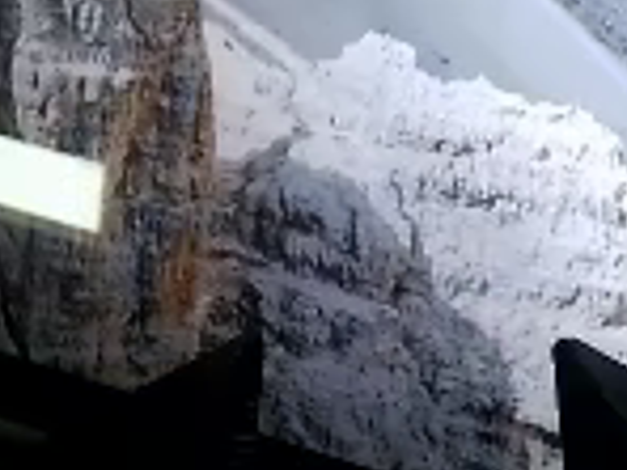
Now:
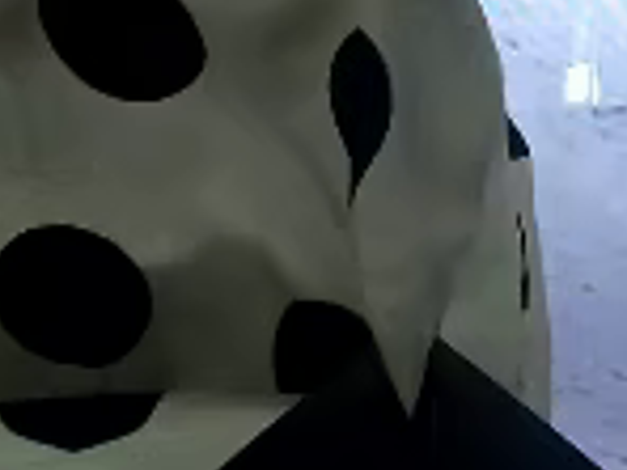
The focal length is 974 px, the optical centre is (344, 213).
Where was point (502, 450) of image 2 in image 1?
on the gripper
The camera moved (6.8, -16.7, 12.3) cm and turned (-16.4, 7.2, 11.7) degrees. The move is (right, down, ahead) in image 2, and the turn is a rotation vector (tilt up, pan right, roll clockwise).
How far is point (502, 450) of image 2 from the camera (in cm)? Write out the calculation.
Same point in image 1: it moves with the camera, so can't triangulate
Estimated depth ≈ 11.6 cm
